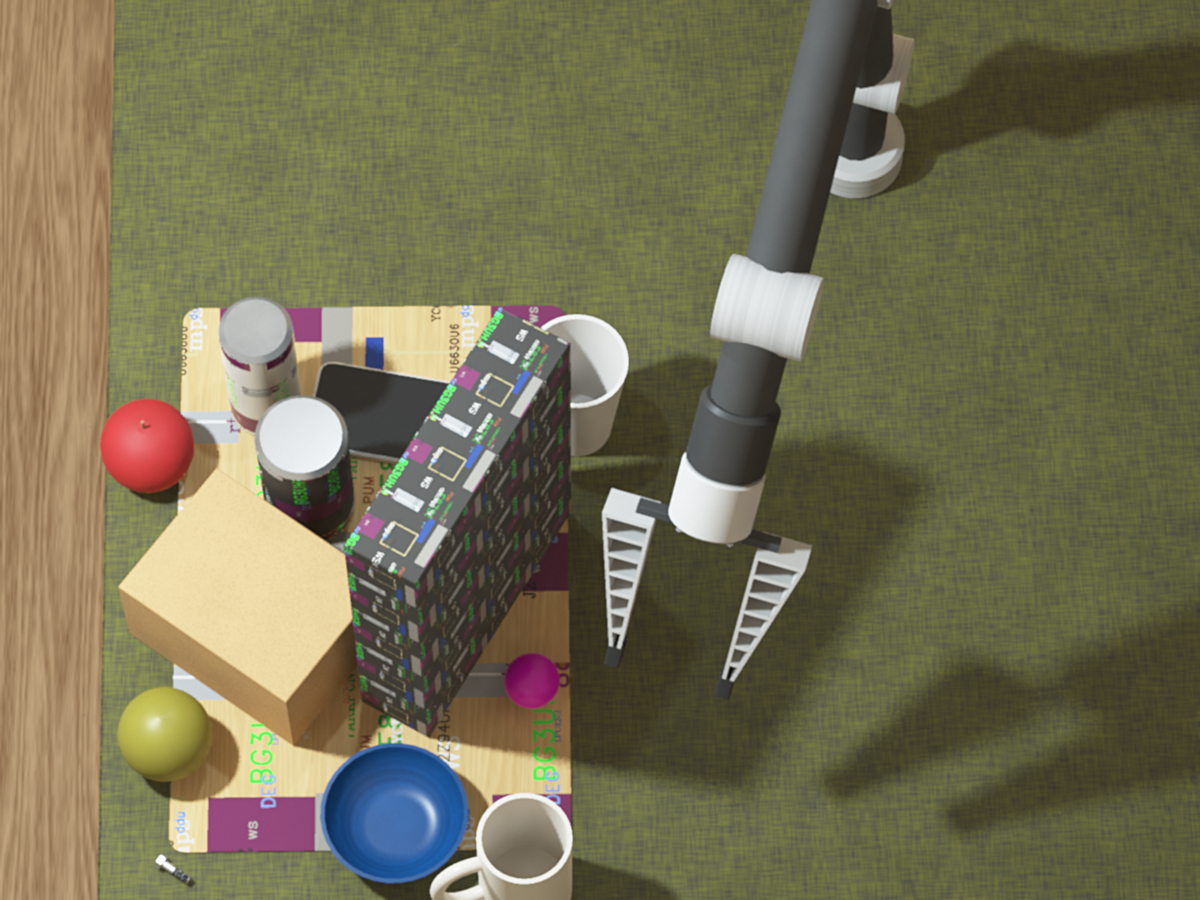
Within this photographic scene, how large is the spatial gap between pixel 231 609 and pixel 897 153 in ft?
2.053

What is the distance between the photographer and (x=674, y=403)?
131.36 inches

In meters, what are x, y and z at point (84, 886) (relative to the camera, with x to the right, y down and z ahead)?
(-0.476, 0.403, 4.162)

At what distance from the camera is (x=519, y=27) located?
3467 mm

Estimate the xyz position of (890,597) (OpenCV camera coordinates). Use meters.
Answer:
(0.211, 0.107, 3.274)

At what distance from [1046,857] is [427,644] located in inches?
18.72

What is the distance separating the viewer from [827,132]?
2.927 meters

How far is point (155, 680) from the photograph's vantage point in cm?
324.4

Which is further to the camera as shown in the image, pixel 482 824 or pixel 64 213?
pixel 64 213

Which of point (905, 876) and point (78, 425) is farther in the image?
point (78, 425)

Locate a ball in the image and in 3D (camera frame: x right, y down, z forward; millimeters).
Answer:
(165, 734), at (-304, 199, 3157)

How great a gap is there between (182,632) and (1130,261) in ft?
2.542

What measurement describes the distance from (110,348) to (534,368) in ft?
1.499

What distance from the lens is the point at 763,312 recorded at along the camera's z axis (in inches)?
113.60

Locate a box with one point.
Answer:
(247, 606)

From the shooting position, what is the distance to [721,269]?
11.097ft

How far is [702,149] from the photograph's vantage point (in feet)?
11.233

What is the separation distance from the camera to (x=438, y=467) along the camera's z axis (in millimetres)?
2997

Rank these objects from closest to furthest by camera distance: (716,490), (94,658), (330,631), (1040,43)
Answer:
(716,490) < (330,631) < (1040,43) < (94,658)
